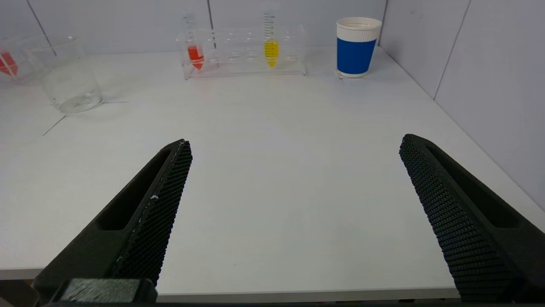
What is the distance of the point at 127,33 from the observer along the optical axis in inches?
25.62

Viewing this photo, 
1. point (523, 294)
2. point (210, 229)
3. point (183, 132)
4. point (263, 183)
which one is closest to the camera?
point (523, 294)

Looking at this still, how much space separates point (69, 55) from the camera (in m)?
0.400

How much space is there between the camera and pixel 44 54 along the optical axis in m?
0.382

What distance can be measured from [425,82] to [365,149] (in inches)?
8.72

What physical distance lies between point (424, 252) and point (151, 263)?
22.2 cm

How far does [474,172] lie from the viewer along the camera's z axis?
30.8 centimetres

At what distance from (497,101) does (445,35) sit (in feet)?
0.487

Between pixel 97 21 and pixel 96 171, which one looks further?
pixel 97 21

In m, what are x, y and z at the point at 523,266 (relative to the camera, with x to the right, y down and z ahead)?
(0.057, 0.025, 0.063)

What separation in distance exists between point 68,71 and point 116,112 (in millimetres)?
84

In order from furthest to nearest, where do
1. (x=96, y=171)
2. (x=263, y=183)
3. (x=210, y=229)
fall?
(x=96, y=171) → (x=263, y=183) → (x=210, y=229)

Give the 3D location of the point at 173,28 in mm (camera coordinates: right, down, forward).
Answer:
(-235, -301, 645)

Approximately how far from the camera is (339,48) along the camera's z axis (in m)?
0.494

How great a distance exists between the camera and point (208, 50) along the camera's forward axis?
0.552 metres

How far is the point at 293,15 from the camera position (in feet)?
2.071

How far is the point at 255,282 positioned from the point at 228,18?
597 millimetres

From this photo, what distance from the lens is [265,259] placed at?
0.747 feet

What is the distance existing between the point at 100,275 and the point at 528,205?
351mm

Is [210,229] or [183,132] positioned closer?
[210,229]

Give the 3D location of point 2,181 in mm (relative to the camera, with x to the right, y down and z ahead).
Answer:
(-312, 28, 316)

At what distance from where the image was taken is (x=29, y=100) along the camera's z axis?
1.575 ft
